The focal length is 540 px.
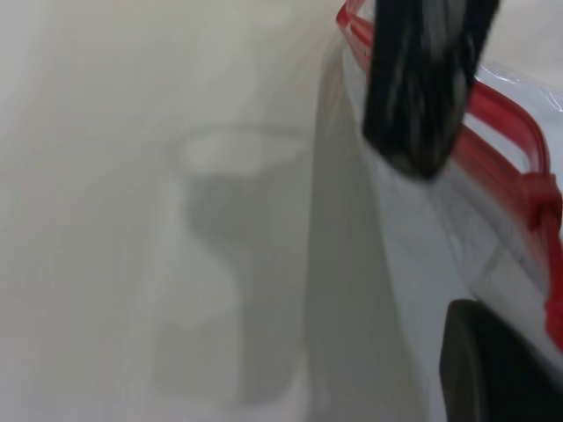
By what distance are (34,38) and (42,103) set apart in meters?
0.05

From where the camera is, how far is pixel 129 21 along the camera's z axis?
0.34 meters

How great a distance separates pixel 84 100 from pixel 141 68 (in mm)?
40

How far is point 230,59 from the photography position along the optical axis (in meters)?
0.34

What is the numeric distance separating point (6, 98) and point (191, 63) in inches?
4.13

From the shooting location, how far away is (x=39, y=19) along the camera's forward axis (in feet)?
1.11

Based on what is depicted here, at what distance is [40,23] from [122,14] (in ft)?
0.16

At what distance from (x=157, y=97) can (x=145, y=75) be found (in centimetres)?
1.9

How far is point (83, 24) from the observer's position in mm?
339

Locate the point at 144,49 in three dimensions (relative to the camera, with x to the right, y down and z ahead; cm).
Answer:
(-8.7, -10.3, 33.2)

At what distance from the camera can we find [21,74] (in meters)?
0.31

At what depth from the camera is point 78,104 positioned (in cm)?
30.6

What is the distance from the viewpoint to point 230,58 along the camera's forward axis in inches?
13.21

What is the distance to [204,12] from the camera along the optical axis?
35.4cm

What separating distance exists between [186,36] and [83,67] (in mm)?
65

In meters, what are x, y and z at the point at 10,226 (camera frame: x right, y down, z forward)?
(-0.133, 0.004, 0.262)

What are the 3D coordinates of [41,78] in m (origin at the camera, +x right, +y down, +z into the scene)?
(-0.141, -0.080, 0.312)

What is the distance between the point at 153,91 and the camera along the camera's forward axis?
1.035ft
